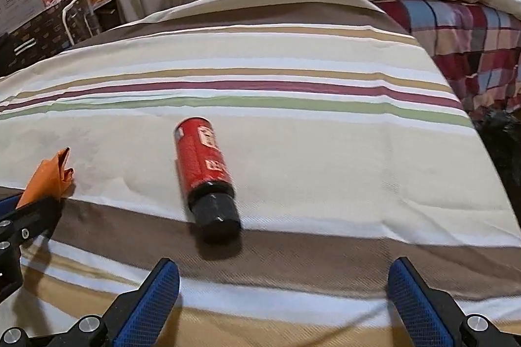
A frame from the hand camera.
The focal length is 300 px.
Query: Tell me if the red bottle would slide into a 5 centimetres opening without touching the sides. Answer yes or no.
Result: Yes
Query: Along the viewing direction, how far away is the red bottle (centimeters)?
Result: Roughly 13.0 centimetres
